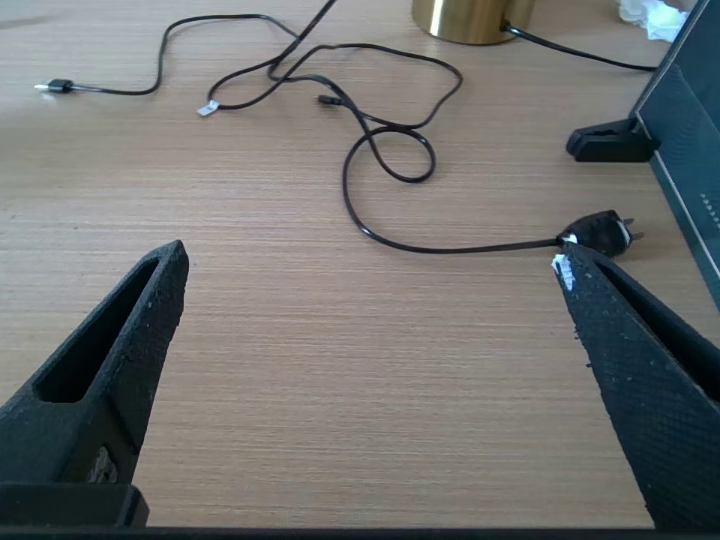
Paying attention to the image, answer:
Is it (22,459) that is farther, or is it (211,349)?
(211,349)

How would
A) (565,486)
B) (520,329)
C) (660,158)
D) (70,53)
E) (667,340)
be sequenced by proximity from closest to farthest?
(667,340) < (565,486) < (520,329) < (660,158) < (70,53)

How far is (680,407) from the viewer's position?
0.269 feet

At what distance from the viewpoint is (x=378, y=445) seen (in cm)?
26.6

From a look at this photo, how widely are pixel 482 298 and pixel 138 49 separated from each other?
1.318 ft

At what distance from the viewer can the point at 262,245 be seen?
33.7cm

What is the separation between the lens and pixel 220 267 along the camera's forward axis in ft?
1.06

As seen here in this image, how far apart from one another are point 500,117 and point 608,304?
359 millimetres

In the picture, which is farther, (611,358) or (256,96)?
(256,96)

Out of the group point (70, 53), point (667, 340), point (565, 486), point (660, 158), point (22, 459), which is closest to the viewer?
point (22, 459)

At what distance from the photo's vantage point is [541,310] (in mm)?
321

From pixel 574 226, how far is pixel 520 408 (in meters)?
0.14

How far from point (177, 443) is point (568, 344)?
0.24 metres

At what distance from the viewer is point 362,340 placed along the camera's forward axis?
0.30m

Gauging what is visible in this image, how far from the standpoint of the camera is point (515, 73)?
0.46 meters

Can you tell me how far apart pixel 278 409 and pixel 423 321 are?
104mm

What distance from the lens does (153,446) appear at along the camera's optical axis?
0.26 m

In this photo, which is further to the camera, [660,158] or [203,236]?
[660,158]

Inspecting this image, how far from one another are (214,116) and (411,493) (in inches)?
12.97

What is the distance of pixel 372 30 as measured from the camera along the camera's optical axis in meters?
0.49

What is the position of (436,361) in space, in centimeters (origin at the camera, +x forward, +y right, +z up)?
(29.6, 4.5, -5.5)

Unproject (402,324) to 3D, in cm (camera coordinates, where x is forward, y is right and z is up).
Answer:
(30.9, 2.6, -3.4)

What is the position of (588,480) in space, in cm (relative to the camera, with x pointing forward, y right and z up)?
(26.3, 12.0, -11.1)
